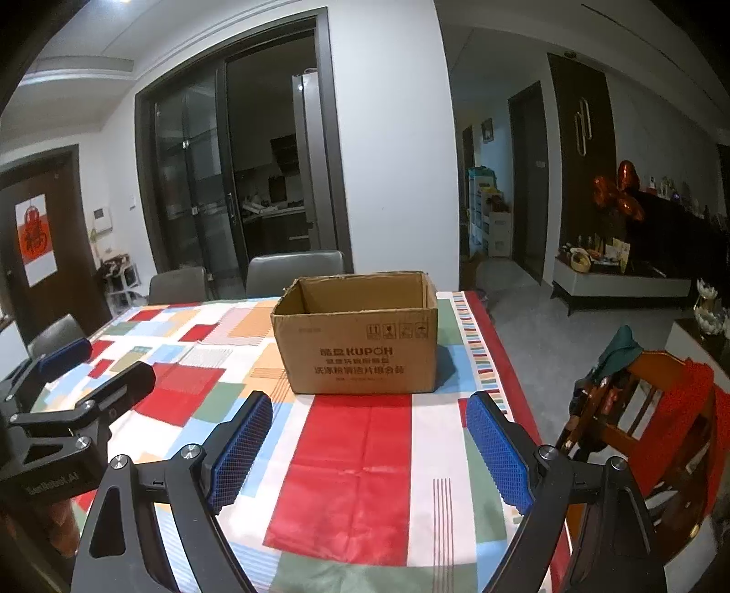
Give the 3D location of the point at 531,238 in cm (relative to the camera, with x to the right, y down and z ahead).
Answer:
(188.2, -87.8, 278.5)

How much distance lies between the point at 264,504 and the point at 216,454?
0.935 ft

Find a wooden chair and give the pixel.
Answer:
(648, 420)

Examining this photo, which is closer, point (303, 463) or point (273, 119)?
point (303, 463)

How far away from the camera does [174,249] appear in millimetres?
1773

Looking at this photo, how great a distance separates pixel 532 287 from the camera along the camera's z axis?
251.4 centimetres

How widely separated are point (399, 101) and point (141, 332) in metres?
1.536

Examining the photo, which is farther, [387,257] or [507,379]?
[387,257]

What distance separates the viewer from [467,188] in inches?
148.60

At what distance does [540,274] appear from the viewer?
256.9 centimetres

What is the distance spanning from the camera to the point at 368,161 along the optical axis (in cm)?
130.7

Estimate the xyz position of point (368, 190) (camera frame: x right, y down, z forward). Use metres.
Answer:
(-0.004, -0.652, 1.384)

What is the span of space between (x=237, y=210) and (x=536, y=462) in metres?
1.913

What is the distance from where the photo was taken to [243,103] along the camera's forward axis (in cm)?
282.7

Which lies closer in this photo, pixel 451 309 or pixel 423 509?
pixel 423 509

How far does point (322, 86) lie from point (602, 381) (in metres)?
1.677

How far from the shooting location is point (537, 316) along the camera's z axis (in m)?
2.004

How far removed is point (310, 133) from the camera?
4.647ft
